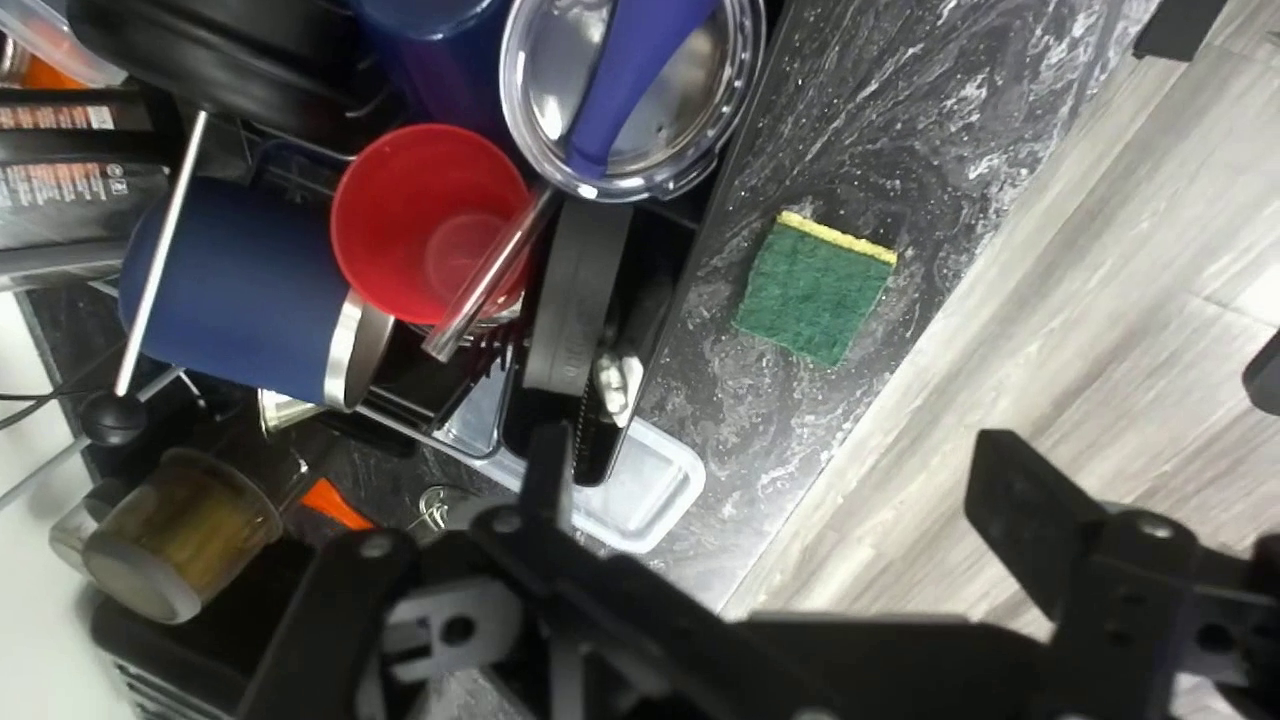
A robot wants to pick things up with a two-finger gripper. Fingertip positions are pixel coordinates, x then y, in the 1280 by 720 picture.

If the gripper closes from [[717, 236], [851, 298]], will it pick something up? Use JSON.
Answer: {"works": false, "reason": "finger_hits_object"}

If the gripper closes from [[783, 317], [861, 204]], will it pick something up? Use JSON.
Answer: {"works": false, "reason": "finger_hits_object"}

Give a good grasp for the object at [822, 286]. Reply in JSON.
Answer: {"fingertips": [[740, 256], [881, 313]]}

